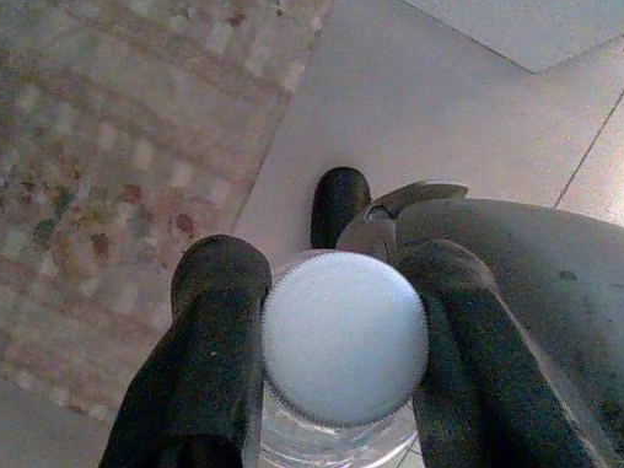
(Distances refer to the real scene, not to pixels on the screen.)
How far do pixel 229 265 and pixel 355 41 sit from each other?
0.563m

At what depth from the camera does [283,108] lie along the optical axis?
1.982ft

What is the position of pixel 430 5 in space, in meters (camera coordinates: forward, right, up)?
(0.562, 0.131, 0.253)

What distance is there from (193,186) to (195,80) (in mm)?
126

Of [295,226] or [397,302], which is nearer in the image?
[397,302]

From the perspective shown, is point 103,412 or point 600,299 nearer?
point 600,299

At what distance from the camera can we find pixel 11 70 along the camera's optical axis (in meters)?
0.592

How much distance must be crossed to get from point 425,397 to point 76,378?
677 millimetres

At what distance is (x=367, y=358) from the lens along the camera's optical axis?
77 mm

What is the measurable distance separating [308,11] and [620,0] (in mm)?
319

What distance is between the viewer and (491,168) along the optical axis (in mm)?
616

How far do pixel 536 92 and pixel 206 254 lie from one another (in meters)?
0.611

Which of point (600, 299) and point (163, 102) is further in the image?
point (163, 102)

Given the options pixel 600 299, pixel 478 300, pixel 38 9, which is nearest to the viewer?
pixel 478 300

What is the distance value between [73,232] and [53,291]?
3.24 inches

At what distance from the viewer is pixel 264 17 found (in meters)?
0.587

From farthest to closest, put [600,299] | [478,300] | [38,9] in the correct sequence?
1. [38,9]
2. [600,299]
3. [478,300]

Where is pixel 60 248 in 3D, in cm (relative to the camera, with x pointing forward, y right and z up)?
(62.1, -31.7, -1.9)

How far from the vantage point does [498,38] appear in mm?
559

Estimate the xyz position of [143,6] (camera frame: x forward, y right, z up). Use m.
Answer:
(0.583, -0.198, 0.266)

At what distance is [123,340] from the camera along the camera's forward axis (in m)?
0.641

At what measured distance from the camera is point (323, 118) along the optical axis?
1.993 ft

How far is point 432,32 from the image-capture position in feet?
1.943
